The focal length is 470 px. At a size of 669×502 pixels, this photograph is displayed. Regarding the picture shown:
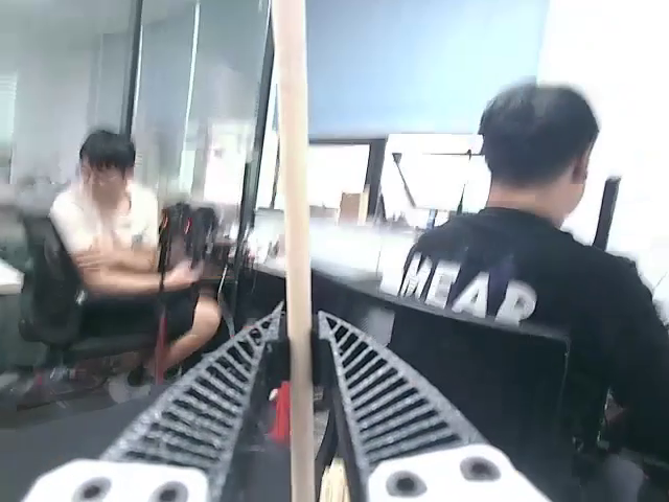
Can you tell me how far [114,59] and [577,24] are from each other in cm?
215.2

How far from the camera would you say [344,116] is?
2578mm

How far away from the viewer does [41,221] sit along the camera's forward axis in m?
1.414

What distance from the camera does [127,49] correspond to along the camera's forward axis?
8.024ft

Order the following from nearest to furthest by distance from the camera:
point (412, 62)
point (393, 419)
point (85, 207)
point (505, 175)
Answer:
point (393, 419)
point (505, 175)
point (85, 207)
point (412, 62)

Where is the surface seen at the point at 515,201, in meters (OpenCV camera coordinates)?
(0.299, -0.069, 0.759)

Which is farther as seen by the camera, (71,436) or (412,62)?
(412,62)

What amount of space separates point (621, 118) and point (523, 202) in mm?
1276

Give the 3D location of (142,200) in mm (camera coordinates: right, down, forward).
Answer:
(-629, -150, 1613)

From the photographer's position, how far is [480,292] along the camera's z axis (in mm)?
701

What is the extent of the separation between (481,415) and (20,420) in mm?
1566

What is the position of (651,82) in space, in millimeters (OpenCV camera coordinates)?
(1129, -567, 1654)

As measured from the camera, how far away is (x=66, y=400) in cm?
168.5

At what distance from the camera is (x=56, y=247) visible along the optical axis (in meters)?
1.430

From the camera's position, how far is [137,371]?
1661 mm

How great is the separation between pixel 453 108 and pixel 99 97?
1.790 meters

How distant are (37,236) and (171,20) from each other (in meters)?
1.635

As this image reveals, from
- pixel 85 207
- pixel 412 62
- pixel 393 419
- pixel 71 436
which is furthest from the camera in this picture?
pixel 412 62

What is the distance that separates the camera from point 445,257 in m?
0.751

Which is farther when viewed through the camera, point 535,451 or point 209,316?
point 209,316

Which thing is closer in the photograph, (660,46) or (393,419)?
(393,419)

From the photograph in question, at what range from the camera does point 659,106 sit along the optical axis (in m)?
1.635

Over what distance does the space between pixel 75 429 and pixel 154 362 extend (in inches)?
43.33
